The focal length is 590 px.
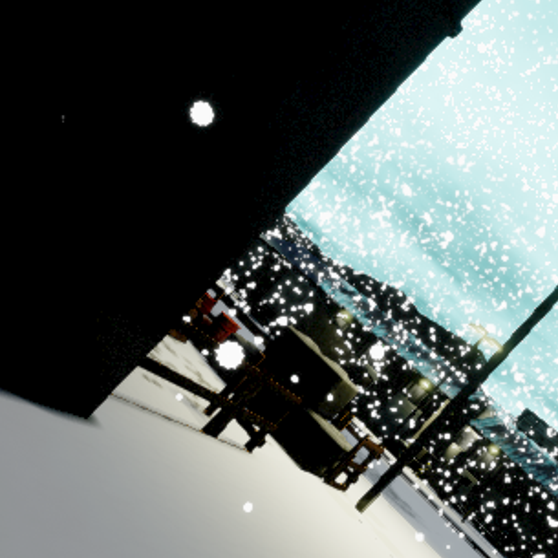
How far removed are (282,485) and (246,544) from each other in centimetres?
305

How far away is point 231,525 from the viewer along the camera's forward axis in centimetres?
565

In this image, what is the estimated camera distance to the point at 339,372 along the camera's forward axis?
12.0 meters

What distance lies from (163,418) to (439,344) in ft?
143

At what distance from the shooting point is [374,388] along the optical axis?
159 feet

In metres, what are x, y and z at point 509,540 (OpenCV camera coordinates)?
(17.03, 19.37, 40.11)

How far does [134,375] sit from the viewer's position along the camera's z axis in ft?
27.0

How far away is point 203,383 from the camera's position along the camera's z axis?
11.4 m

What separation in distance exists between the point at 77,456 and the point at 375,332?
1622 inches

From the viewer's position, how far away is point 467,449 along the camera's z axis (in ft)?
159

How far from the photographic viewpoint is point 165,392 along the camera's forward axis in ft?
28.6

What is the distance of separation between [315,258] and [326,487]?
4624 cm

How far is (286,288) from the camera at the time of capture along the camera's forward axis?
3790 centimetres

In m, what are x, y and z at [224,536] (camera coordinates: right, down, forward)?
(-0.49, 2.42, 5.28)

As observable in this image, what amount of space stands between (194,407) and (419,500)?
70.7ft

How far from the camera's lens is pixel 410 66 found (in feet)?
17.7

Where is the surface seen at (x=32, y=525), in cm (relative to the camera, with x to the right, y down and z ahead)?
(-142, 145, 339)
